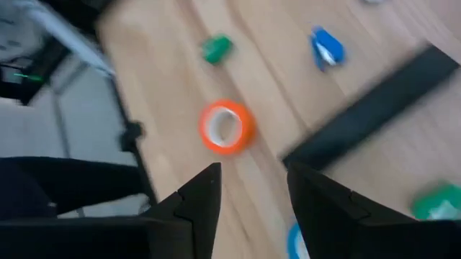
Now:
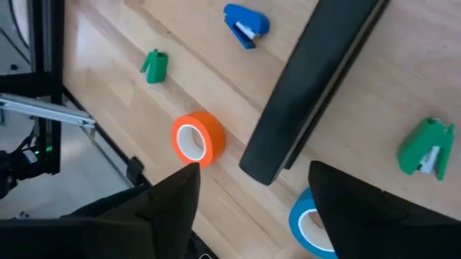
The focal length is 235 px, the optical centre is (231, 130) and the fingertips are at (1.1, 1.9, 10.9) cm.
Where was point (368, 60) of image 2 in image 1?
[418, 120]
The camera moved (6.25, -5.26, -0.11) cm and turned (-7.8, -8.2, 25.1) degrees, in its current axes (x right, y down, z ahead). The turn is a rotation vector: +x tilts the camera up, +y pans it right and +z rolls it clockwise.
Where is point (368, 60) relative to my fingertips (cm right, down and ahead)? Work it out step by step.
Same point in image 1: (418, 120)
Lens distortion: small
Corrected for the turn = (418, 120) rotated by (7.8, 8.2, -25.1) degrees = (455, -17)
Disparity in x = 455 - 368 = 87 px
Pixels from centre = 455 - 231 = 224 px
Depth = (focal length × move right - pixels from centre × move ahead) / disparity = (235 × 6.25 - 224 × (-0.11)) / 87 = (1468.75 - (-24.64)) / 87 = 1493.39 / 87 = 17.2 cm
Right of the camera ≈ 10.2 cm
Down from the camera ≈ -5.2 cm
Offset = (right, down, depth) - fingertips = (10.2, -5.2, 17.2) - (1.1, 1.9, 10.9) = (9.1, -7.1, 6.3) cm
If I closed now, would that point be between the fingertips? no
